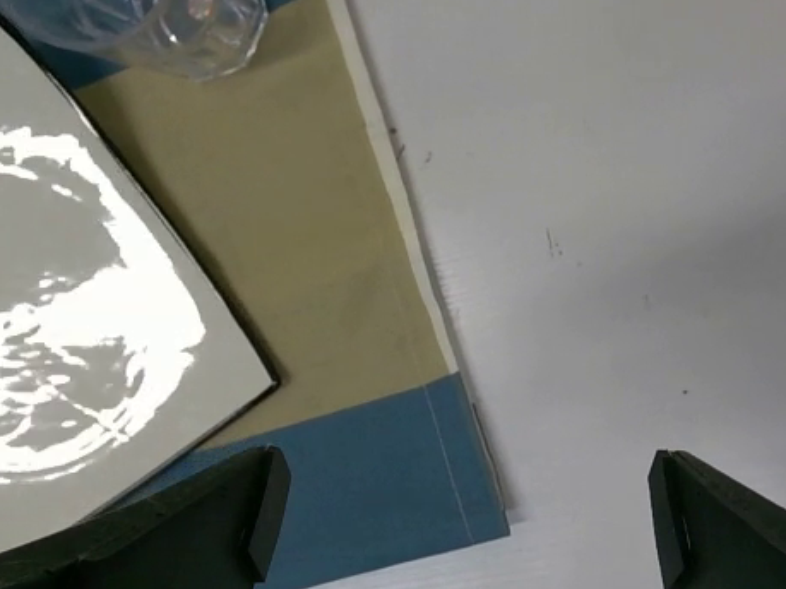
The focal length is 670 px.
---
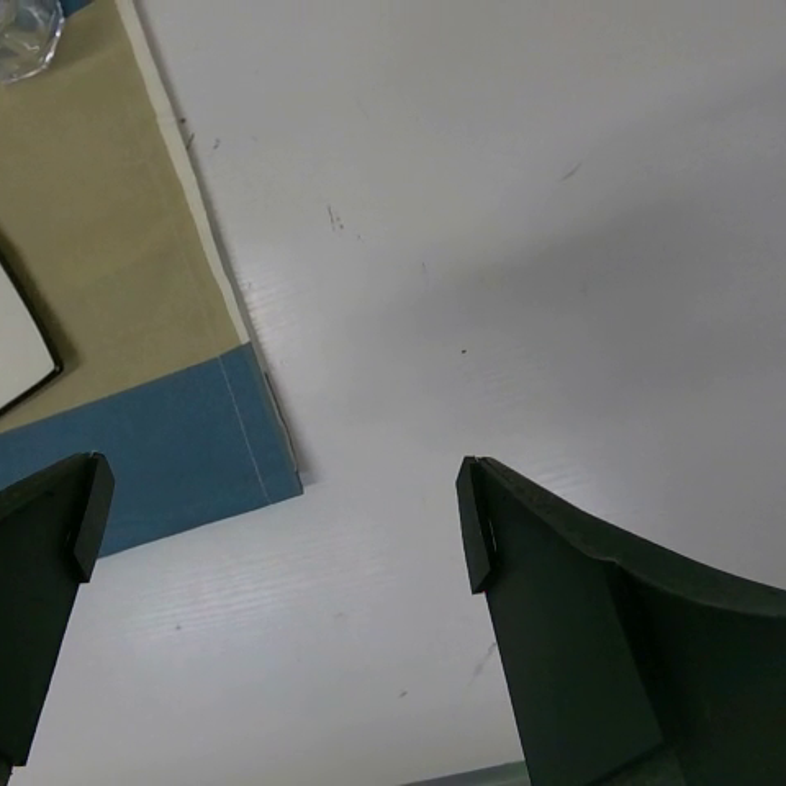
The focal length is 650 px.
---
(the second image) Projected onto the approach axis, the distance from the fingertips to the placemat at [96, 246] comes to twenty centimetres.
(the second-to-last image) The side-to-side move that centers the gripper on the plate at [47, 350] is twenty-three centimetres to the left.
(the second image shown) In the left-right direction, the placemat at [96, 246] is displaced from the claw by eleven centimetres to the left.
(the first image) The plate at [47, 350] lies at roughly thirty-five centimetres from the camera.
